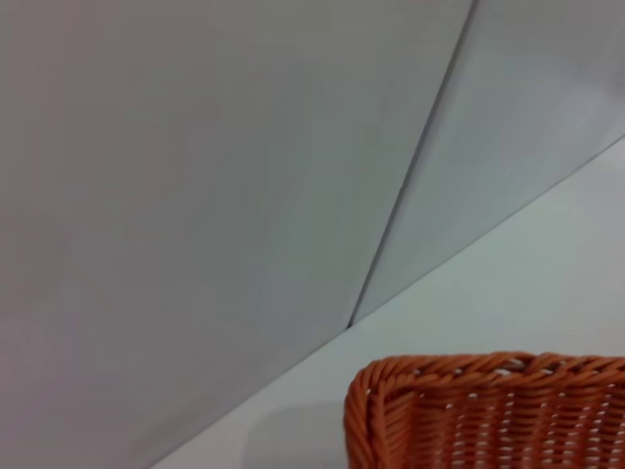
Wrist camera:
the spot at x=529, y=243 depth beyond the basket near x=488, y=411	20.7 centimeters
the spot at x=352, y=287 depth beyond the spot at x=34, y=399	15.3 centimeters
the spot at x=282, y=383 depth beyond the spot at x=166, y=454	4.7 centimeters
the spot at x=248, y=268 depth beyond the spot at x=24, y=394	5.6 centimeters
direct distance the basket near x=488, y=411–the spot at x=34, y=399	20.4 centimeters
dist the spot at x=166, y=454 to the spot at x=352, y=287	13.3 centimeters
